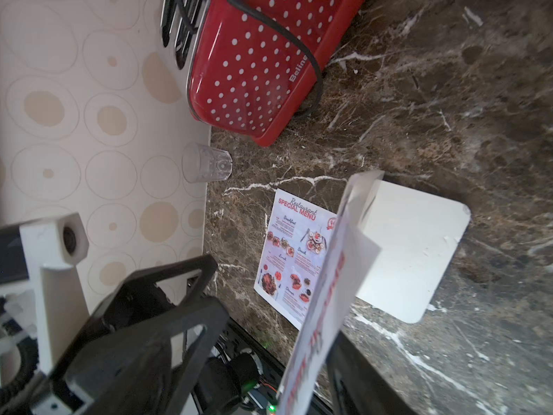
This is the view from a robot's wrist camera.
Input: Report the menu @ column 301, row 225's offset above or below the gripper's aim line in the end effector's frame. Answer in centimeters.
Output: down: 11.8 cm
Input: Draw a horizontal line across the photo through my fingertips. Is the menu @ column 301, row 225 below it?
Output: no
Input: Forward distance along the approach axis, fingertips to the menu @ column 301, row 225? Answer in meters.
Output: approximately 0.287 m
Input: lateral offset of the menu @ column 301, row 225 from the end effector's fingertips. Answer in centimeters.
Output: right: 8.9 cm
